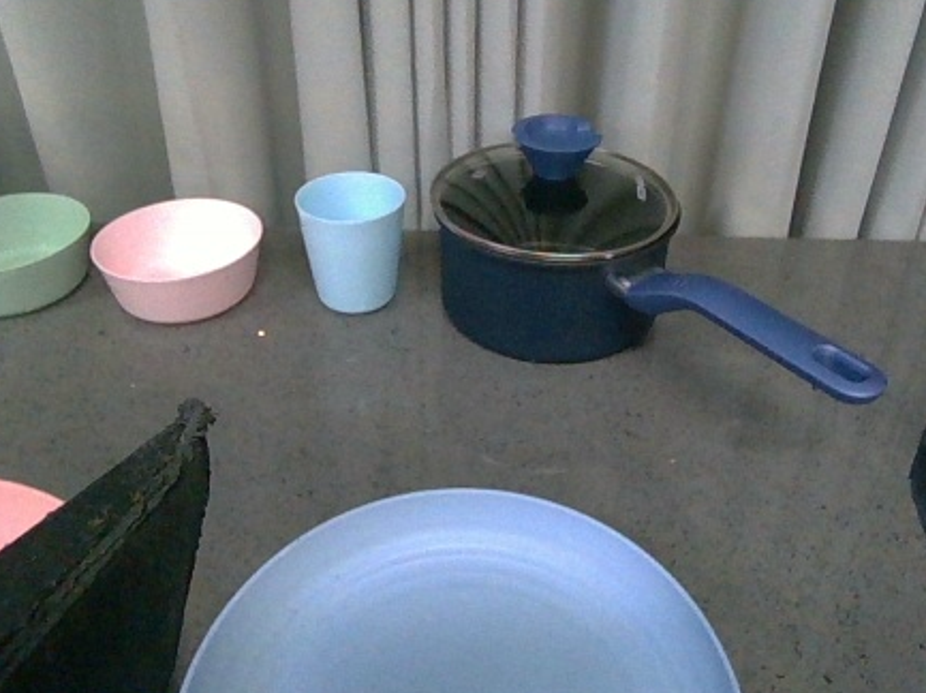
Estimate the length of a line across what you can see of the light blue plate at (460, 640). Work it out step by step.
Actual size ~ 21.3 cm
Edges: (214, 621), (706, 621)
Size in the image = 706 - 214 = 492 px
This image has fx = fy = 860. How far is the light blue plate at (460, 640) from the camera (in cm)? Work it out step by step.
Distance from the camera = focal length * actual size / size in the image = 860 * 21.3 / 492 = 37.2 cm
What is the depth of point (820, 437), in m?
0.521
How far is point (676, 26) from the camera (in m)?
0.650
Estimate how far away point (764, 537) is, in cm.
45.1
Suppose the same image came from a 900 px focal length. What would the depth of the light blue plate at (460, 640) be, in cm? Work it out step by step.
Distance from the camera = focal length * actual size / size in the image = 900 * 21.3 / 492 = 39.0 cm
